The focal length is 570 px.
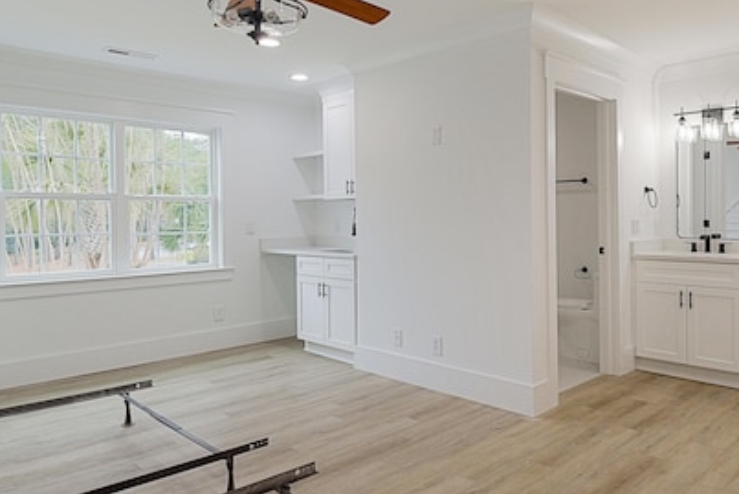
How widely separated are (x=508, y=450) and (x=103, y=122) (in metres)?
4.29

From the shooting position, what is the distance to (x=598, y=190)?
438cm

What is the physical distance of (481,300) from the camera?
383cm

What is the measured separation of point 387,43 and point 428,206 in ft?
3.99

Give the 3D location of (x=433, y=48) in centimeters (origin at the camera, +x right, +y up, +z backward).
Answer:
(47, 142, -401)

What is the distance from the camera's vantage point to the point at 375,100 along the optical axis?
179 inches

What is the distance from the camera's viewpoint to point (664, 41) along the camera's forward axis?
3.91 metres

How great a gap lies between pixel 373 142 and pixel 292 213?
1.95 metres

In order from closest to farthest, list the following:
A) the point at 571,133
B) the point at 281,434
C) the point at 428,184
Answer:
the point at 281,434
the point at 428,184
the point at 571,133

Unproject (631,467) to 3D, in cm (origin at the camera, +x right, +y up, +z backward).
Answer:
(132, -110, -281)

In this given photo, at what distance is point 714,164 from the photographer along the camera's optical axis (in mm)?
4400

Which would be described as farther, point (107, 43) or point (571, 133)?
point (571, 133)

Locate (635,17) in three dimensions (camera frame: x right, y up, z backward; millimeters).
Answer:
(1697, 1464, -3435)

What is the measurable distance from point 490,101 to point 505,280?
46.3 inches

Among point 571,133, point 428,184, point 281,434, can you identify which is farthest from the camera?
point 571,133

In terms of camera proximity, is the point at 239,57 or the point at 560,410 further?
the point at 239,57

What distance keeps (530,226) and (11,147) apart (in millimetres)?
4070

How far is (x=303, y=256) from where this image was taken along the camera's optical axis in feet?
18.0

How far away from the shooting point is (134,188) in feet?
17.6

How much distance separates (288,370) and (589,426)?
2516 mm

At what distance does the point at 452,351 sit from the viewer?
407cm

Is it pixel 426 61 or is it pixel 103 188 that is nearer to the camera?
pixel 426 61

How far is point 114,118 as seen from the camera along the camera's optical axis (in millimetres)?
5178
